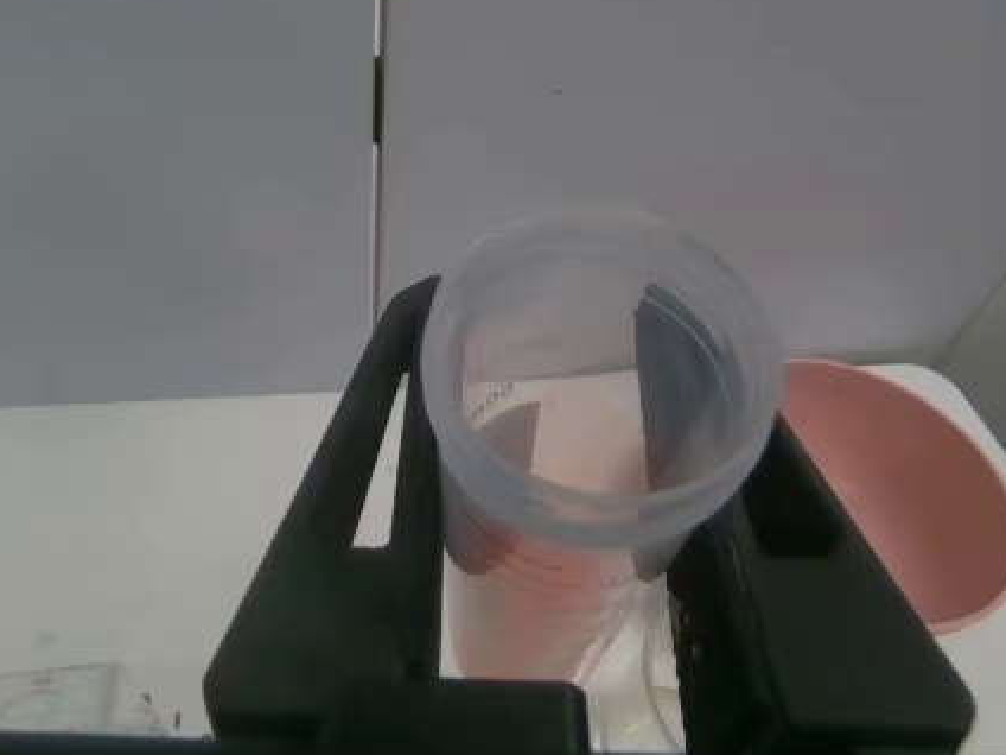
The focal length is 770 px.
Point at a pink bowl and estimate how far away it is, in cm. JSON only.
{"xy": [909, 476], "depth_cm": 40.8}
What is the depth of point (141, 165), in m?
0.328
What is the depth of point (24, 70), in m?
0.290
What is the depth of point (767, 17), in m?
0.327
